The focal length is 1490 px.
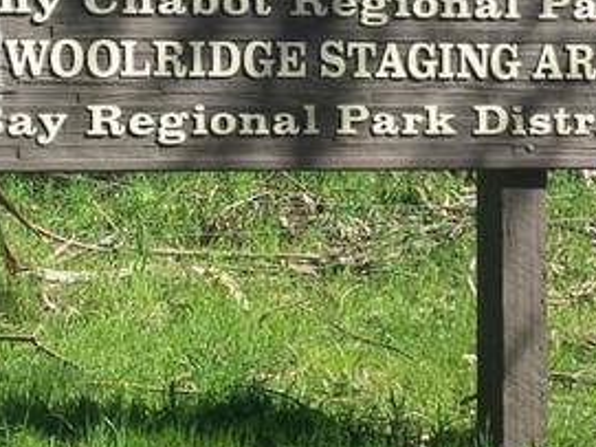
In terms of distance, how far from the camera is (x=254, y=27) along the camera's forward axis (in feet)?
15.3

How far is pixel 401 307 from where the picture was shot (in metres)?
6.75

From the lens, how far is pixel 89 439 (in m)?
4.74

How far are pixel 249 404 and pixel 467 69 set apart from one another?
1.38 m

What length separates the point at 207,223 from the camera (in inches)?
302

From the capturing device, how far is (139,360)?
580cm

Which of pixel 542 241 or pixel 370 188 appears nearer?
pixel 542 241

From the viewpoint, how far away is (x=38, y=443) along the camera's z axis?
467 centimetres

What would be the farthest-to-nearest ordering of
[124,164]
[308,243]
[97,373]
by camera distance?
[308,243]
[97,373]
[124,164]

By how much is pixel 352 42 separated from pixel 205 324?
6.24ft

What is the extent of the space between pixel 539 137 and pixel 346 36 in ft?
2.38

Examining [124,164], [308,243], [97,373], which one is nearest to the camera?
[124,164]

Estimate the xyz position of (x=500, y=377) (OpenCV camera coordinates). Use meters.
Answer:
(0.65, 0.50, 4.96)

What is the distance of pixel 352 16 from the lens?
4749mm

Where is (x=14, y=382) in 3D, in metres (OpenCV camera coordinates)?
(-1.02, 0.57, 5.34)

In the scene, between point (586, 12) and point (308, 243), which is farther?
point (308, 243)

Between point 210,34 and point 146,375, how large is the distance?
156 centimetres

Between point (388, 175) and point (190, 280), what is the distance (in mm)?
1758

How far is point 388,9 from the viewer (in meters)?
4.79

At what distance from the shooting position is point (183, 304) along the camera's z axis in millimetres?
6570

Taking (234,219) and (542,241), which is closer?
(542,241)

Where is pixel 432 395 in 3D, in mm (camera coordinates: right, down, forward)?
(493, 636, 5678)

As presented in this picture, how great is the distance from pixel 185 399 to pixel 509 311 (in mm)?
1178
